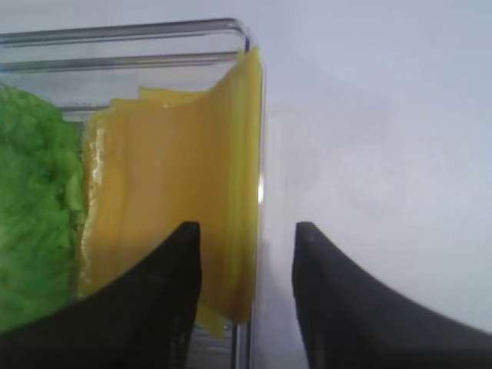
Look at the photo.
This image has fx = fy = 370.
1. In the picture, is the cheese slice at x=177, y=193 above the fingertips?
Yes.
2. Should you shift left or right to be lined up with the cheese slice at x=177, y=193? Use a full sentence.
Relative to the end effector, the cheese slice at x=177, y=193 falls on the left.
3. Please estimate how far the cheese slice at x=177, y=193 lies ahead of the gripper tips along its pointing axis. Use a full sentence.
Measured along the approach axis, the fingertips are short of the cheese slice at x=177, y=193 by 3.6 cm.
